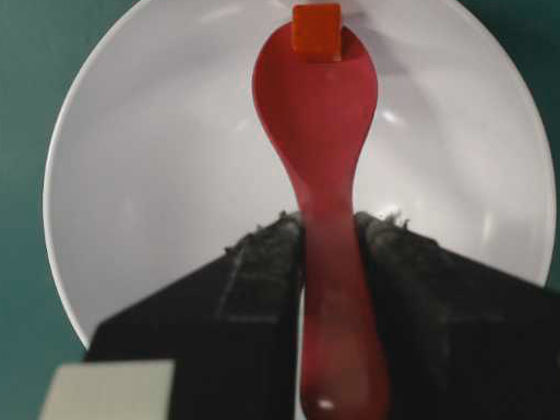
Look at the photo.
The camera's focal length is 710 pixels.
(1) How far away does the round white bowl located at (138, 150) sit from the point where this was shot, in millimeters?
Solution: Close to 236 millimeters.
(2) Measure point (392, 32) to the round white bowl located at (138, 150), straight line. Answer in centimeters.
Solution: Roughly 9.1 centimeters.
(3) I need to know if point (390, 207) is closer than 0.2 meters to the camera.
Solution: No
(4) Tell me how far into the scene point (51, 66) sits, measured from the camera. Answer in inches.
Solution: It's roughly 11.2 inches from the lens.
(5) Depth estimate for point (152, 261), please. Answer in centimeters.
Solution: 24.4 centimeters from the camera.
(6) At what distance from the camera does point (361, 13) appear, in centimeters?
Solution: Depth: 21.7 centimeters.
